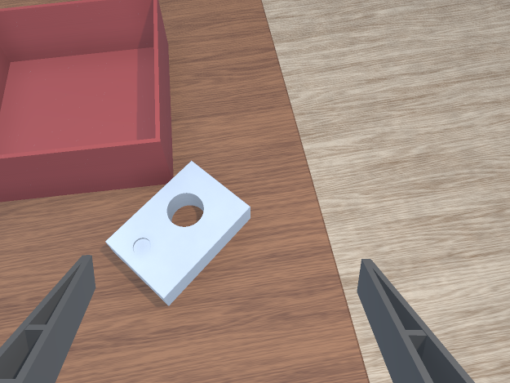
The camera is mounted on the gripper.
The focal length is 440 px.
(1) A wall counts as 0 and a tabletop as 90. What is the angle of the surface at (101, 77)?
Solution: ~90 deg
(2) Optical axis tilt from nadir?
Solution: ~27 deg
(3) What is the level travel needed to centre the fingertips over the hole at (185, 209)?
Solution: ~166 mm
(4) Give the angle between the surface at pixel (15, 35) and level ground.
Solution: ~90 deg
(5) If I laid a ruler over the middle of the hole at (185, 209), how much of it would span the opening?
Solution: ~38 mm
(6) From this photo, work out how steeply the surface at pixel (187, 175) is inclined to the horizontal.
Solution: ~0 deg
